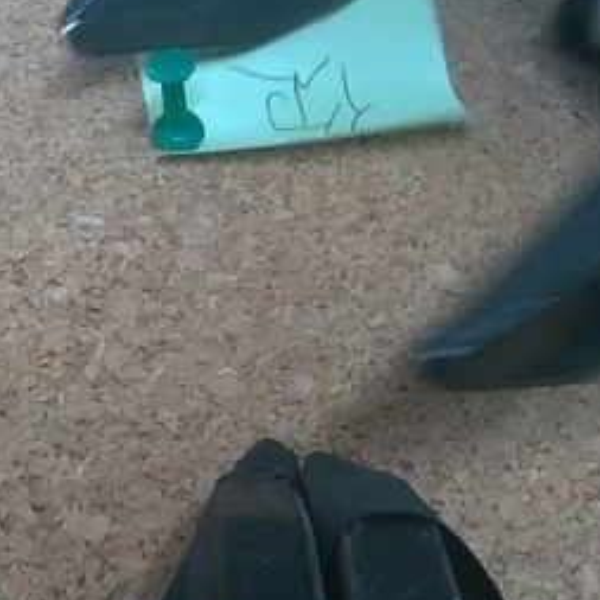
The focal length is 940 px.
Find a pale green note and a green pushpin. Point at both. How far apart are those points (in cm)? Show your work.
Pale green note: at (356, 72), depth ≈ 14.5 cm
Green pushpin: at (179, 131), depth ≈ 13.5 cm
Gap across the image ≈ 3.0 cm
Depth gap = 14.5 - 13.5 = 1.0 cm
Distance = √(gap across the image² + depth gap²) = √(3.0² + 1.0²) = 3.2 cm
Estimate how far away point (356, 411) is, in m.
0.116
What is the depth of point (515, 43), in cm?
16.3
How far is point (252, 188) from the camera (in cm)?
13.4
